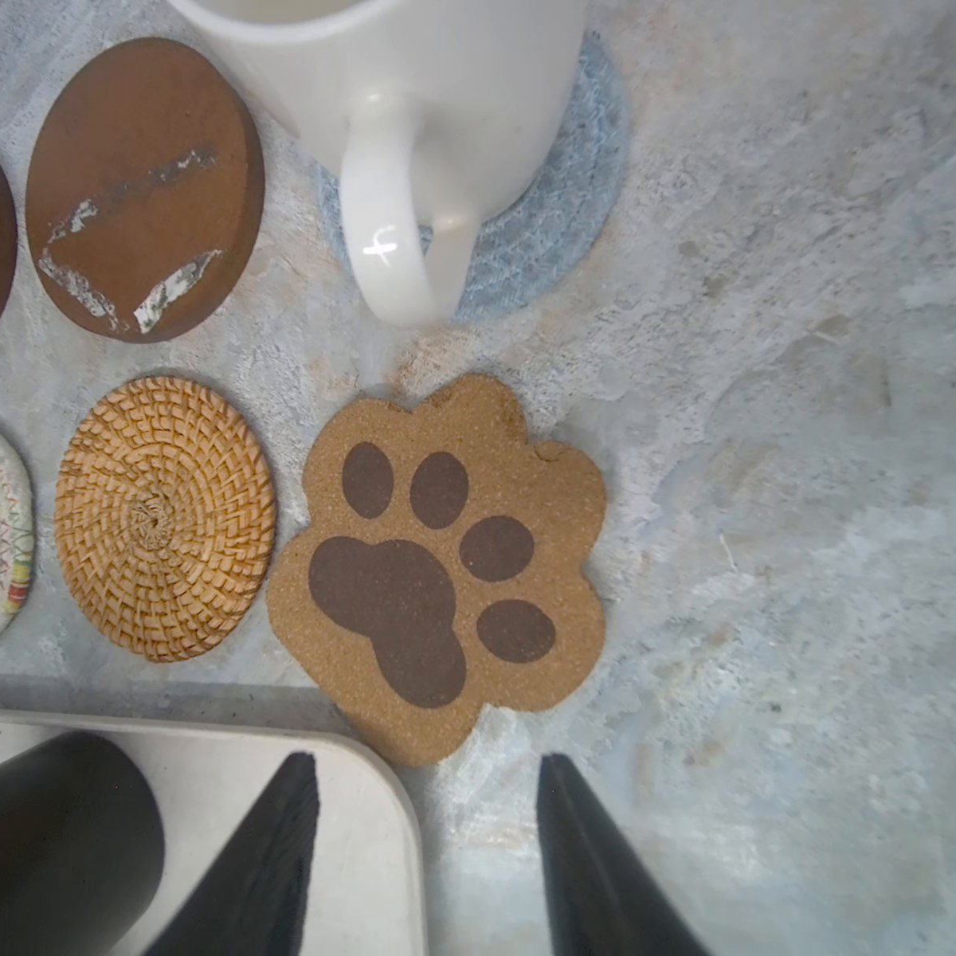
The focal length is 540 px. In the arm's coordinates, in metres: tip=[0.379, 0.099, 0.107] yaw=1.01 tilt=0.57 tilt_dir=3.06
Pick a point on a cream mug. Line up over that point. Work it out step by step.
Cream mug: pixel (416, 91)
Going straight down, the gripper lands at: (493, 649)
Error right in the picture ≈ 0.001 m
Error up in the picture ≈ 0.114 m
Picture right, in the arm's axes = (cos(yaw), sin(yaw)) = (cos(1.01), sin(1.01)) = (0.532, 0.847)
Picture up, in the arm's axes = (-sin(yaw), cos(yaw)) = (-0.847, 0.532)
Move = error right × picture right + error up × picture up = 0.001 × (0.532, 0.847) + 0.114 × (-0.847, 0.532) = (-0.096, 0.061) m
Goal = tip + move = (0.379, 0.099) + (-0.096, 0.061) = (0.283, 0.160) m
Length of the move = √((-0.096)² + 0.061²) = 0.114 m
Lined up to begin with (within 0.02 m)? 0.114 ≥ 0.02, so no
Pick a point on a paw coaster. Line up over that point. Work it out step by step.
Paw coaster: pixel (437, 612)
Going straight down, the gripper lands at: (493, 649)
Error right in the picture ≈ -0.019 m
Error up in the picture ≈ 0.010 m
Picture right, in the arm's axes = (cos(yaw), sin(yaw)) = (cos(1.01), sin(1.01)) = (0.532, 0.847)
Picture up, in the arm's axes = (-sin(yaw), cos(yaw)) = (-0.847, 0.532)
Move = error right × picture right + error up × picture up = -0.019 × (0.532, 0.847) + 0.010 × (-0.847, 0.532) = (-0.019, -0.011) m
Goal = tip + move = (0.379, 0.099) + (-0.019, -0.011) = (0.360, 0.088) m
Length of the move = √((-0.019)² + (-0.011)²) = 0.022 m
Lined up to begin with (within 0.02 m)? 0.022 ≥ 0.02, so no
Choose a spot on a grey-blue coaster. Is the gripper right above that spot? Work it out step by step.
Grey-blue coaster: pixel (538, 237)
Going straight down, the gripper lands at: (493, 649)
Error right in the picture ≈ 0.016 m
Error up in the picture ≈ 0.125 m
Picture right, in the arm's axes = (cos(yaw), sin(yaw)) = (cos(1.01), sin(1.01)) = (0.532, 0.847)
Picture up, in the arm's axes = (-sin(yaw), cos(yaw)) = (-0.847, 0.532)
Move = error right × picture right + error up × picture up = 0.016 × (0.532, 0.847) + 0.125 × (-0.847, 0.532) = (-0.097, 0.080) m
Goal = tip + move = (0.379, 0.099) + (-0.097, 0.080) = (0.282, 0.179) m
Length of the move = √((-0.097)² + 0.080²) = 0.126 m
Lined up (within 0.02 m)? 0.126 ≥ 0.02, so no
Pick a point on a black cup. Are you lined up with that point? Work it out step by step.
Black cup: pixel (23, 864)
Going straight down, the gripper lands at: (493, 649)
Error right in the picture ≈ -0.148 m
Error up in the picture ≈ -0.066 m
Picture right, in the arm's axes = (cos(yaw), sin(yaw)) = (cos(1.01), sin(1.01)) = (0.532, 0.847)
Picture up, in the arm's axes = (-sin(yaw), cos(yaw)) = (-0.847, 0.532)
Move = error right × picture right + error up × picture up = -0.148 × (0.532, 0.847) + (-0.066) × (-0.847, 0.532) = (-0.023, -0.160) m
Goal = tip + move = (0.379, 0.099) + (-0.023, -0.160) = (0.356, -0.061) m
Length of the move = √((-0.023)² + (-0.160)²) = 0.162 m
Lined up (within 0.02 m)? 0.162 ≥ 0.02, so no
